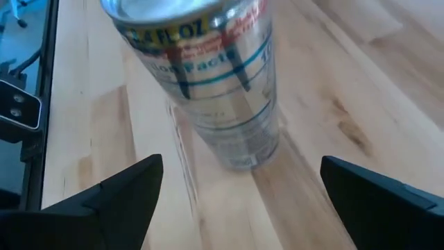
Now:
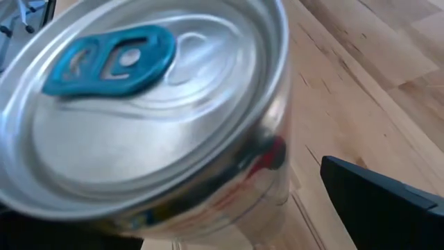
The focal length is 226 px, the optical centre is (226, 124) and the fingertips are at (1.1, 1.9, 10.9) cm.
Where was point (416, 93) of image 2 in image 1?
[383, 47]
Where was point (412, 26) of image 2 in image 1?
out of view
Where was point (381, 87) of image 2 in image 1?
[355, 43]
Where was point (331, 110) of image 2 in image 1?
[313, 64]
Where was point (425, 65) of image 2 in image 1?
[391, 23]
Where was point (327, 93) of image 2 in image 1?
[310, 50]
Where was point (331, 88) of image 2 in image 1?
[312, 45]
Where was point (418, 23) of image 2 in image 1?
out of view
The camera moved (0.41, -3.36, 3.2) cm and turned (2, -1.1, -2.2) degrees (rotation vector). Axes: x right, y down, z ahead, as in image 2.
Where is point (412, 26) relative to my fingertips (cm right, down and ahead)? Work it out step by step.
In image 1: out of view, so can't triangulate
Depth ≈ 19.2 cm
Right of the camera ≈ 16.0 cm
Down from the camera ≈ -8.5 cm
From the fingertips = (right, down, depth) - fingertips = (16.0, -8.5, 19.2) - (1.1, 1.9, 10.9) = (14.9, -10.4, 8.3) cm
Between the fingers? no
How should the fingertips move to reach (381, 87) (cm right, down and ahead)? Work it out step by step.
In image 1: (355, 43)
Lens distortion: small
Corrected for the turn = (355, 43) rotated by (-2, 1.1, 2.2) degrees = (362, 56)
Parallax in y = 56 - 87 = -31 px
Pixels from centre = 56 - 124 = -68 px
Depth = (focal length · move down - pixels from centre · move ahead) / parallax = (226 · (-3.36) - (-68) · 3.2) / (-31) = (-759.36 - (-217.6)) / (-31) = -541.76 / (-31) = 17.5 cm
Right of the camera ≈ 12.2 cm
Down from the camera ≈ -2.9 cm
From the fingertips = (right, down, depth) - fingertips = (12.2, -2.9, 17.5) - (1.1, 1.9, 10.9) = (11.1, -4.8, 6.6) cm
Between the fingers? no
